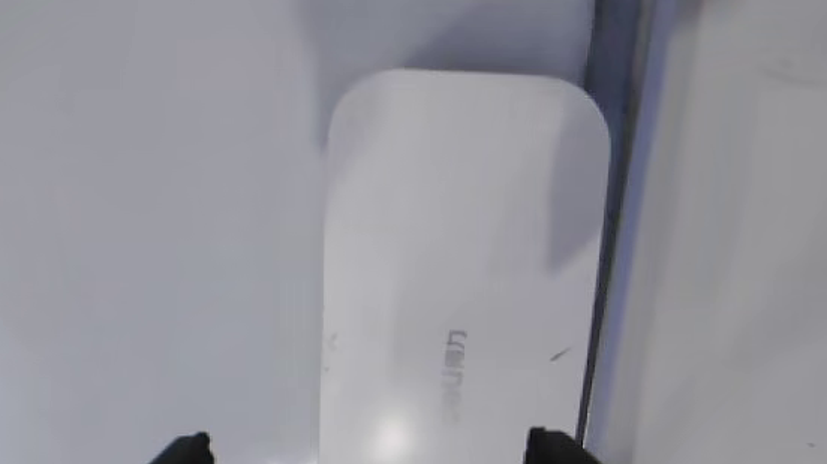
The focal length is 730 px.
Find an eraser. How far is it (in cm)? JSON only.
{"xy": [459, 325], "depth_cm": 16.8}
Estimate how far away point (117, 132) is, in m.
0.191
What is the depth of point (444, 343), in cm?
16.9
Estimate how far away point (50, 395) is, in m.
0.213
